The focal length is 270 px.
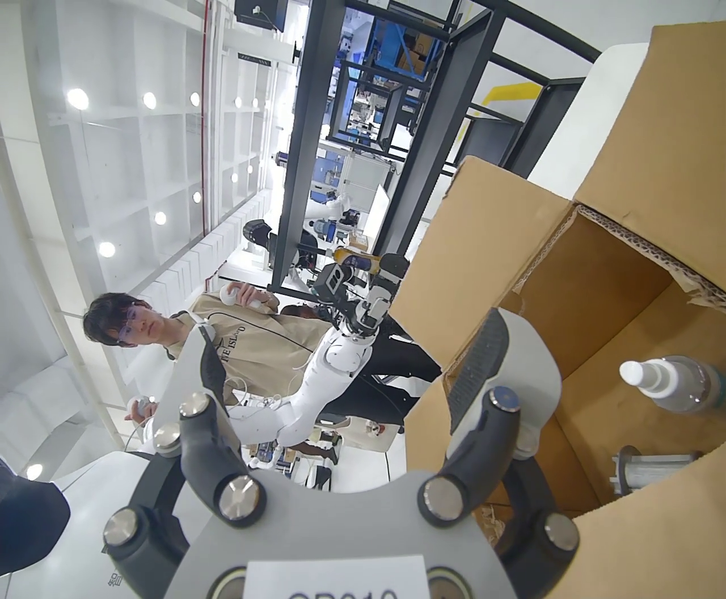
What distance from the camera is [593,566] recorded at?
14.0cm

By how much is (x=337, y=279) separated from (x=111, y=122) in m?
4.181

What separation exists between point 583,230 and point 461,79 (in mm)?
503

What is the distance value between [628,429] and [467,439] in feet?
1.053

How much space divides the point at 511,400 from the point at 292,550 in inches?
2.42

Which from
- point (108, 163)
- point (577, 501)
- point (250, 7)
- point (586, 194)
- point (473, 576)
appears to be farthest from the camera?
point (108, 163)

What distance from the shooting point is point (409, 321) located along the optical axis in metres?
0.364

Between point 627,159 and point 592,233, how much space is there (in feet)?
0.255

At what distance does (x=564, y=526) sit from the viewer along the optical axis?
6.2 centimetres

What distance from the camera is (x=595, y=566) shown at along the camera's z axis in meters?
0.138

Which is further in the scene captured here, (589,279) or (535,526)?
(589,279)

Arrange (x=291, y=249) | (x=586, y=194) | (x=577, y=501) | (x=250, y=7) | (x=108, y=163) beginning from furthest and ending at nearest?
(x=108, y=163)
(x=250, y=7)
(x=291, y=249)
(x=577, y=501)
(x=586, y=194)

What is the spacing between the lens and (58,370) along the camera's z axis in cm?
295.3

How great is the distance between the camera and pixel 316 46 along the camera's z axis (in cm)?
51.2

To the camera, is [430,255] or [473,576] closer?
[473,576]

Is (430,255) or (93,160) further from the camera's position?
(93,160)

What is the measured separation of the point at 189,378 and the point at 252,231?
1.694 meters

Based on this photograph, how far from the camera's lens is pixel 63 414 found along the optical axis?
3.004 m

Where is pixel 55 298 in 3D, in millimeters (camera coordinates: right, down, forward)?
(-3224, -5, 2752)

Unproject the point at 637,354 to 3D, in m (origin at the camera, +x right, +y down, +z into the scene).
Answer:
(0.290, 0.057, 0.260)

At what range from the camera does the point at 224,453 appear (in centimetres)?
6.7

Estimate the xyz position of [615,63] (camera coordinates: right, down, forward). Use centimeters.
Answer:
(39.6, -35.9, 35.6)

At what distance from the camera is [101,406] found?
10.597 feet
